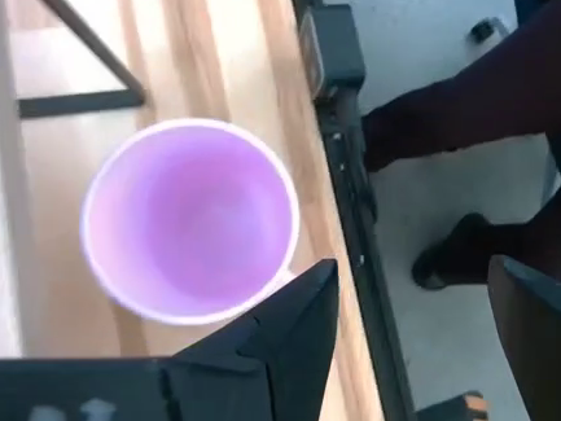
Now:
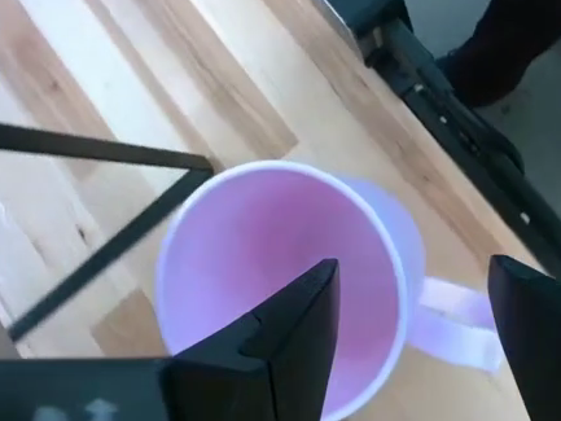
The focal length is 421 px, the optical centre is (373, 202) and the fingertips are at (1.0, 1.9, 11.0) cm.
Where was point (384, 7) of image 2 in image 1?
[351, 77]
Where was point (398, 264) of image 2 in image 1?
[288, 255]
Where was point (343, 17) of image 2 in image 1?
[325, 68]
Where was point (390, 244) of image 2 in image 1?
[293, 237]
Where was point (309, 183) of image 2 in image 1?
[254, 158]
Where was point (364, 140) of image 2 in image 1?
[281, 149]
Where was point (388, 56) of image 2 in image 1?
[330, 104]
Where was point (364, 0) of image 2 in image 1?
[344, 67]
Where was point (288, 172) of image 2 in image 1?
[244, 142]
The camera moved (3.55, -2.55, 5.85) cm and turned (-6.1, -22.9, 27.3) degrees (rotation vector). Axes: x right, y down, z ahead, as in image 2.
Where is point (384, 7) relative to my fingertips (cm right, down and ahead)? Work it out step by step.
Same point in image 1: (351, 77)
Lens distortion: small
With the camera's turn undone = (351, 77) rotated by (6.1, 22.9, -27.3) degrees = (449, 8)
Shift in x = 449 - 384 = 65 px
Pixels from centre = 449 - 373 = 76 px
Depth = (focal length × move right - pixels from centre × move ahead) / shift = (421 × 3.55 - 76 × 5.85) / 65 = (1494.55 - 444.6) / 65 = 1049.95 / 65 = 16.2 cm
Right of the camera = (x - centre x) × depth / focal length = (384 - 373) × 16.2 / 421 = 0.4 cm
Down from the camera = (y - centre y) × depth / focal length = (7 - 202) × 16.2 / 421 = -7.5 cm
From the fingertips = (right, down, depth) - fingertips = (0.4, -7.5, 16.2) - (1.0, 1.9, 11.0) = (-0.6, -9.4, 5.2) cm
Between the fingers? no
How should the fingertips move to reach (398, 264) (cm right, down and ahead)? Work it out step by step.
Same point in image 1: (288, 255)
Lens distortion: small
With the camera's turn undone = (288, 255) rotated by (6.1, 22.9, -27.3) degrees = (476, 204)
Shift in x = 476 - 398 = 78 px
Pixels from centre = 476 - 373 = 103 px
Depth = (focal length × move right - pixels from centre × move ahead) / shift = (421 × 3.55 - 103 × 5.85) / 78 = (1494.55 - 602.55) / 78 = 892 / 78 = 11.4 cm
Right of the camera = (x - centre x) × depth / focal length = (398 - 373) × 11.4 / 421 = 0.7 cm
Down from the camera = (y - centre y) × depth / focal length = (264 - 202) × 11.4 / 421 = 1.7 cm
From the fingertips = (right, down, depth) - fingertips = (0.7, 1.7, 11.4) - (1.0, 1.9, 11.0) = (-0.3, -0.2, 0.4) cm
Between the fingers? yes
